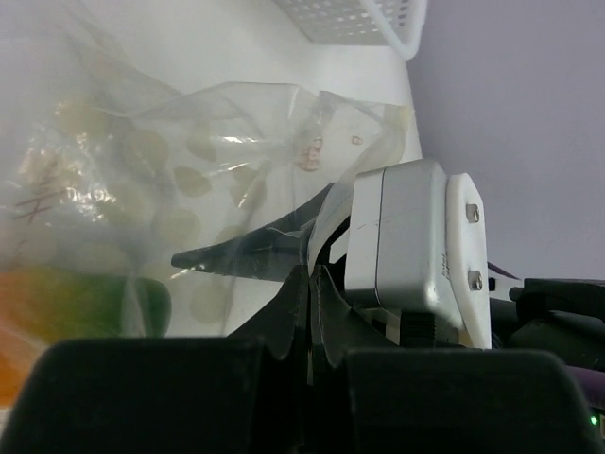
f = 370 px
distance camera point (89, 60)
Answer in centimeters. ~23.0 cm
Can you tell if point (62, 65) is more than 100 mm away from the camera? yes
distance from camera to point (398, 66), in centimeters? ~56.8 cm
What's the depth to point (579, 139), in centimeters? ~53.8 cm
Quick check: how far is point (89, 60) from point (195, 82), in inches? ~3.1 in
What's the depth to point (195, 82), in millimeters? ~290 mm
